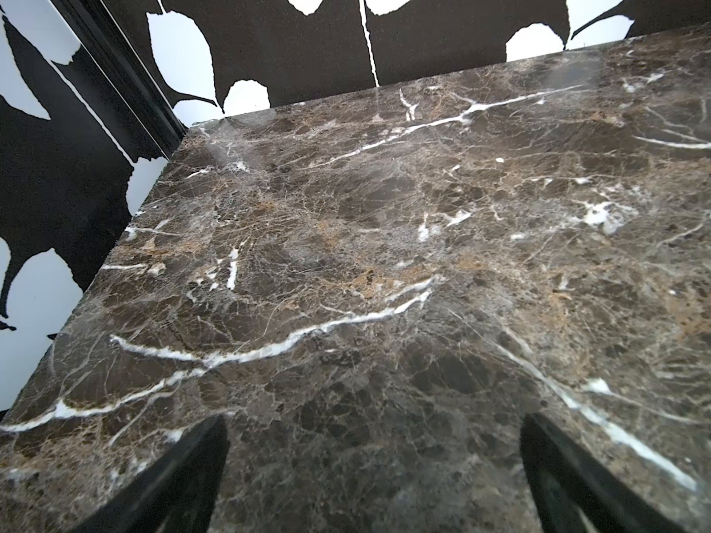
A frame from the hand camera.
Operator: how far away is point x=297, y=78 from the camera in this shot
Robot: Roughly 37.6 centimeters.
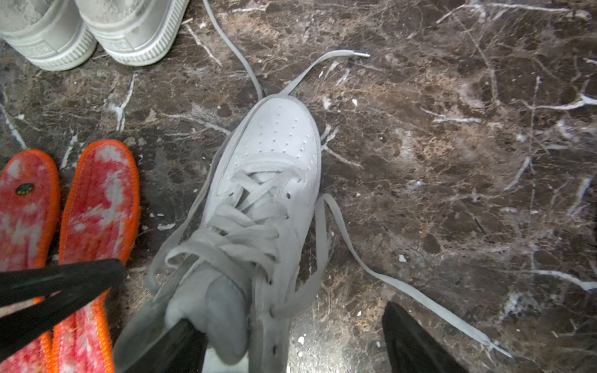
Operator: how far away is point x=158, y=360 from the camera in this shot
Robot: Roughly 6.4 centimeters.
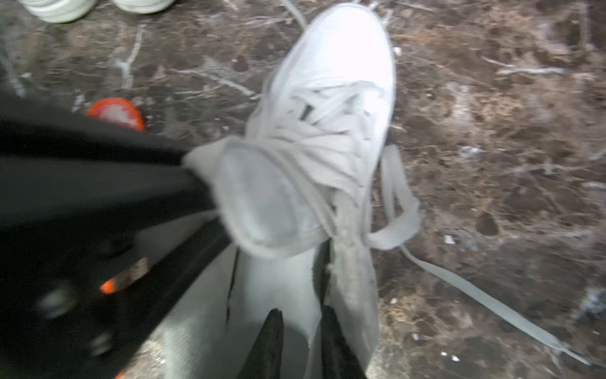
Operator: how far away is point x=521, y=46 from the camera in this shot
Robot: Roughly 17.8 centimeters.
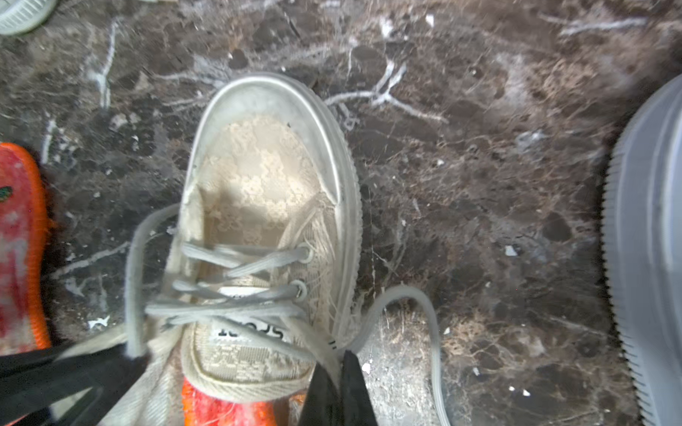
Operator: how far away is point x=247, y=413 from the camera in this shot
Robot: Roughly 10.8 centimeters.
